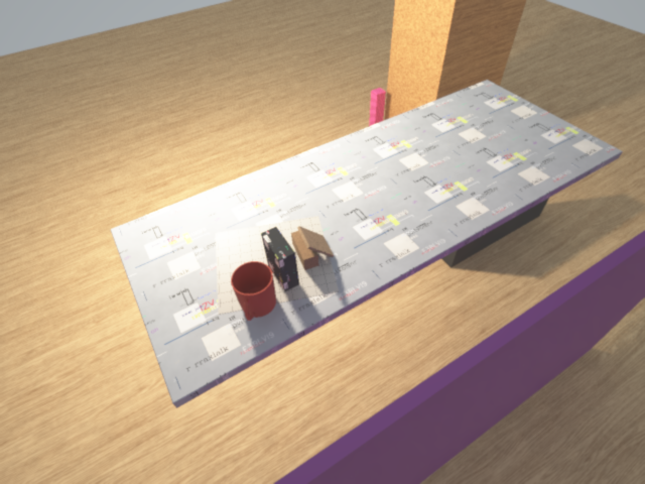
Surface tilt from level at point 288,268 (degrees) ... 90 deg
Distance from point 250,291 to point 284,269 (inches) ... 4.8 in
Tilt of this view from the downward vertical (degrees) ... 41 deg
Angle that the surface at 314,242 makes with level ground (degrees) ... 46 deg
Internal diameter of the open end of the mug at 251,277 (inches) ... 3.5 in
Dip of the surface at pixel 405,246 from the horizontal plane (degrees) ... 0 deg
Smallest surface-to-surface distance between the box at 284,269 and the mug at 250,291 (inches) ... 0.8 in
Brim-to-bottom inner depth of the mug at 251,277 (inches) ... 3.8 in
